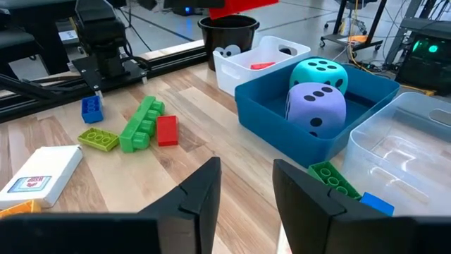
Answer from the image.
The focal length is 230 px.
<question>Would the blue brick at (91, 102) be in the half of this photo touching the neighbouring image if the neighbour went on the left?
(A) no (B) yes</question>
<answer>(B) yes</answer>
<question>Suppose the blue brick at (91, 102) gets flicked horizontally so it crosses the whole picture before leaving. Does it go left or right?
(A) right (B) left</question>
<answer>(A) right</answer>
